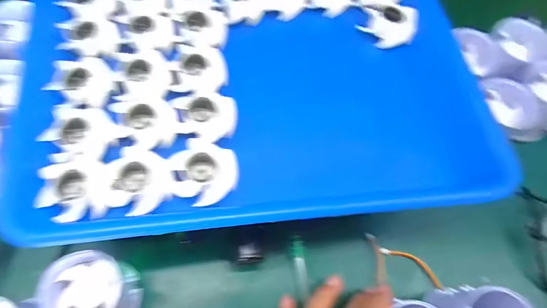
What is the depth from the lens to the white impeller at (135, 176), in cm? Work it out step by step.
Opposite edges: (136, 146), (136, 216)
Physical span across the line of sight: about 4.7 cm
Span in the image = 216 - 146 = 70 px
Focal length: about 320 px
Depth = focal length * physical span / span in the image = 320 * 4.7 / 70 = 21.5 cm
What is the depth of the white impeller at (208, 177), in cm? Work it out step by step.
Opposite edges: (171, 168), (239, 168)
Physical span across the line of sight: about 4.7 cm
Span in the image = 239 - 171 = 68 px
Depth = focal length * physical span / span in the image = 320 * 4.7 / 68 = 22.1 cm
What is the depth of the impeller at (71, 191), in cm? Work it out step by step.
Opposite edges: (34, 203), (107, 203)
Physical span across the line of sight: about 4.8 cm
Span in the image = 107 - 34 = 73 px
Depth = focal length * physical span / span in the image = 320 * 4.8 / 73 = 21.0 cm
